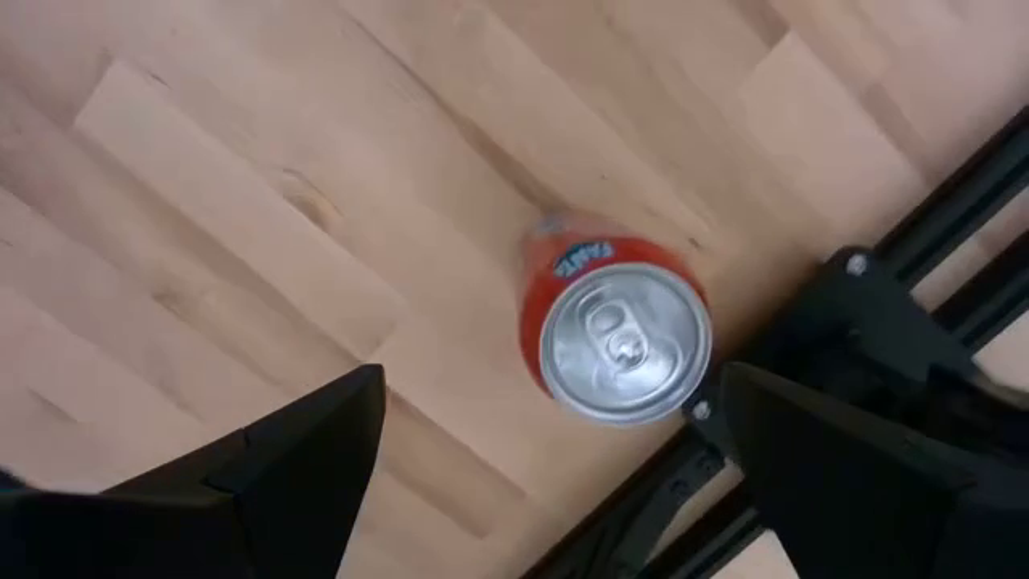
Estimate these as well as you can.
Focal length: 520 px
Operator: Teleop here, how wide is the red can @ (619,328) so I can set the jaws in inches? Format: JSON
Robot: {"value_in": 2.4}
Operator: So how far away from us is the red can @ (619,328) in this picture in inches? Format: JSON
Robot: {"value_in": 6.2}
